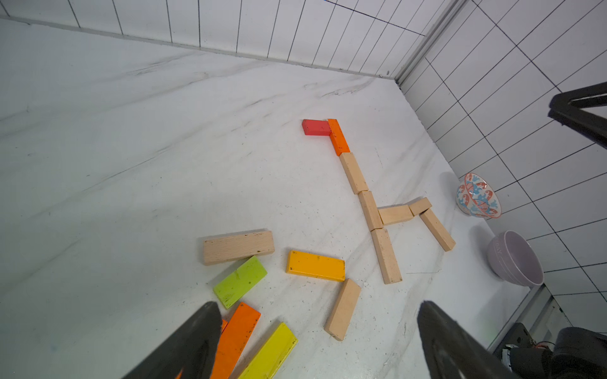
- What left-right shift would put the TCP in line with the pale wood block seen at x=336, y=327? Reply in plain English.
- Approximately 3.0 cm to the right.
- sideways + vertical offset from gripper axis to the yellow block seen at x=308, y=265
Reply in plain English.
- You'd move 0.8 cm to the left and 14.4 cm down.
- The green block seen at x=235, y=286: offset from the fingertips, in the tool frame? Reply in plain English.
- The TCP reaches the green block seen at x=235, y=286 after a tool-frame translation of 9.7 cm to the left, 12.9 cm down and 12.2 cm forward.
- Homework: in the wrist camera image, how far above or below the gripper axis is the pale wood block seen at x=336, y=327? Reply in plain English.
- Moving 19.8 cm down aligns it.
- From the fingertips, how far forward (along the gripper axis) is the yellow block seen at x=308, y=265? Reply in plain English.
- Something like 17.0 cm.
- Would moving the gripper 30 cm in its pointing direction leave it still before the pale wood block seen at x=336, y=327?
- no
